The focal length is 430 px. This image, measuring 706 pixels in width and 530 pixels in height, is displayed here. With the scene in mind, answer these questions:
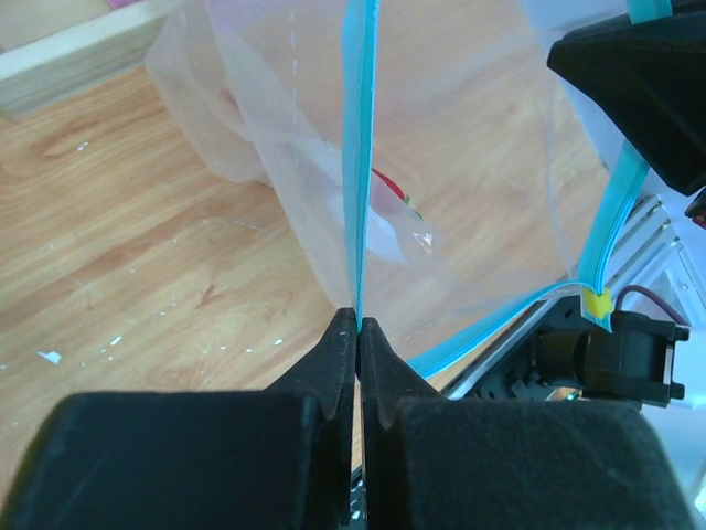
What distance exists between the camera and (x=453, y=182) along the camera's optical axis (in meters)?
0.47

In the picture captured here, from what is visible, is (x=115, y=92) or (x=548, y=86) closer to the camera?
(x=115, y=92)

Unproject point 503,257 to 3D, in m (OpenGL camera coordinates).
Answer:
(0.162, 0.012, -0.485)

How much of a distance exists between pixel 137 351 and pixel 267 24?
0.31m

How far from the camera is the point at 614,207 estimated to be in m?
0.19

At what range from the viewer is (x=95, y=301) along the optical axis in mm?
323

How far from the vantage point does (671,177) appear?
163 millimetres

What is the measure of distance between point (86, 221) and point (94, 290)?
0.05 metres

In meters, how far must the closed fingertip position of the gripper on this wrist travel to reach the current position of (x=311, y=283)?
0.25

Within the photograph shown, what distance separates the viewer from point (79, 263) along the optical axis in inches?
12.68

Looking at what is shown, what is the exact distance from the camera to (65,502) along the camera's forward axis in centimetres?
2.9

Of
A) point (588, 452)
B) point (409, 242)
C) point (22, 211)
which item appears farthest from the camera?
point (409, 242)

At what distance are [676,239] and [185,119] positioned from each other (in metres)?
0.67

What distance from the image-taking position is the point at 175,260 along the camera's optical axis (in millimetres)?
349

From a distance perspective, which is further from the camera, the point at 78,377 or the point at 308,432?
the point at 78,377

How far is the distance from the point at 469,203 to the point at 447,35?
19.4 centimetres

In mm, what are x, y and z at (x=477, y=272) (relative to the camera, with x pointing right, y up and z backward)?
(127, -4, -469)

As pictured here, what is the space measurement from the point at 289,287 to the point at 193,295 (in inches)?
3.18

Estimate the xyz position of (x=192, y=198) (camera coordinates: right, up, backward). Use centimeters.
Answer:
(-14.0, 5.9, -35.9)

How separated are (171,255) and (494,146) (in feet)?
1.21

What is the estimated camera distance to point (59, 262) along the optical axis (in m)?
0.32

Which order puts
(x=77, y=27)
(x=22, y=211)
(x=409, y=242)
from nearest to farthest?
(x=77, y=27), (x=22, y=211), (x=409, y=242)

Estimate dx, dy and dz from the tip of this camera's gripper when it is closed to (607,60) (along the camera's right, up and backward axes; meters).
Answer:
(0.093, 0.096, -0.010)

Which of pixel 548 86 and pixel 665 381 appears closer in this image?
pixel 665 381

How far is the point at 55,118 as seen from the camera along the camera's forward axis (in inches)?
12.78

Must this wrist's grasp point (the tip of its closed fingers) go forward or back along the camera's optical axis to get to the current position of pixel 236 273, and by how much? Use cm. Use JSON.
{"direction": "forward", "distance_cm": 21.8}

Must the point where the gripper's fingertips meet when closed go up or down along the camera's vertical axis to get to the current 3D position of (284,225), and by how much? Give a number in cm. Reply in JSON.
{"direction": "up", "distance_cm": 5.7}
